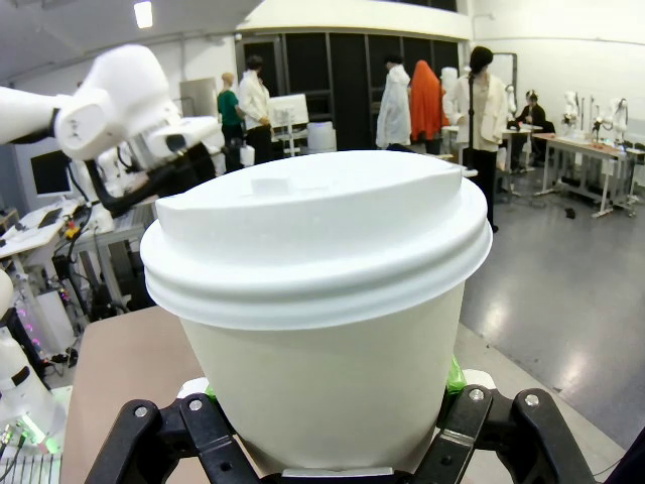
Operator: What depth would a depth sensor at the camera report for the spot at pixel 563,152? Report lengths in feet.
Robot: 14.0 feet
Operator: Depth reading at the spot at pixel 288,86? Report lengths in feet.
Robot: 19.1 feet
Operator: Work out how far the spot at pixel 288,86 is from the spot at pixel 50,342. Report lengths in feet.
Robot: 17.5 feet
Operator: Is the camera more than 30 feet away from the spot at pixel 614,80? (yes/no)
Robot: No
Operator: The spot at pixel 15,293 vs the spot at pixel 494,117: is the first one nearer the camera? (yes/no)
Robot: Yes
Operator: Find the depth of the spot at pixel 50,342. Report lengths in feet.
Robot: 6.3 feet
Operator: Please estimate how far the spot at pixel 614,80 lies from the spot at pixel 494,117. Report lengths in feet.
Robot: 12.5 feet
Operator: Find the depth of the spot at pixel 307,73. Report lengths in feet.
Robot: 19.1 feet
